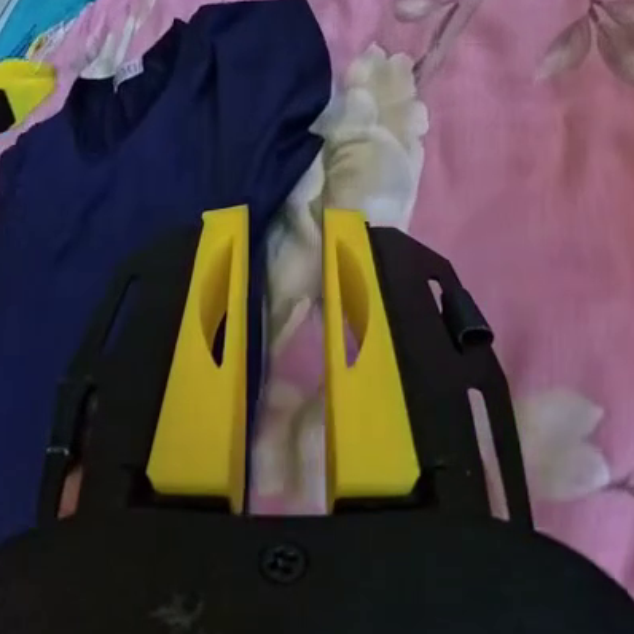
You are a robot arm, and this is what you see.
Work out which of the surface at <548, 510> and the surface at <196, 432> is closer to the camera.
Between the surface at <548, 510> and the surface at <196, 432>, the one more in the foreground is the surface at <196, 432>.
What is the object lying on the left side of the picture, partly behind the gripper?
A shirt
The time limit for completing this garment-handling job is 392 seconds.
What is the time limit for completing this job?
392 seconds
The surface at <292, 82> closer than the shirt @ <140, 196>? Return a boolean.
true
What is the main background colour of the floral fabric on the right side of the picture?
Pink
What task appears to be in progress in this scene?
Handling or folding a garment
